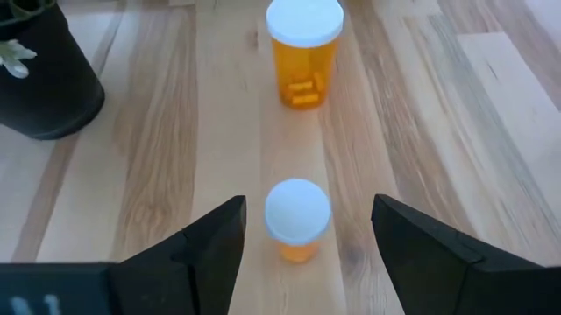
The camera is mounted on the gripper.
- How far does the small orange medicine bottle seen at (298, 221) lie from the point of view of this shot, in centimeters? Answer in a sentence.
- The small orange medicine bottle seen at (298, 221) lies at roughly 11.1 cm from the camera.
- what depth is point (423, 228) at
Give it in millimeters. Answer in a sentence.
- Point (423, 228) has a depth from the camera of 75 mm.
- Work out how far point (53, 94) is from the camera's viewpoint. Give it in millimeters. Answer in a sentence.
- The distance from the camera to point (53, 94) is 180 mm.
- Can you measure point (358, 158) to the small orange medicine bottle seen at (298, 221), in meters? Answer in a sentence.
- The real-world distance between point (358, 158) and the small orange medicine bottle seen at (298, 221) is approximately 0.096 m.
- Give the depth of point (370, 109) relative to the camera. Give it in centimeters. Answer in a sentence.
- Along the camera's viewing axis, point (370, 109) is 21.2 cm out.
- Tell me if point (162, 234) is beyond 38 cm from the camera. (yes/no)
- no
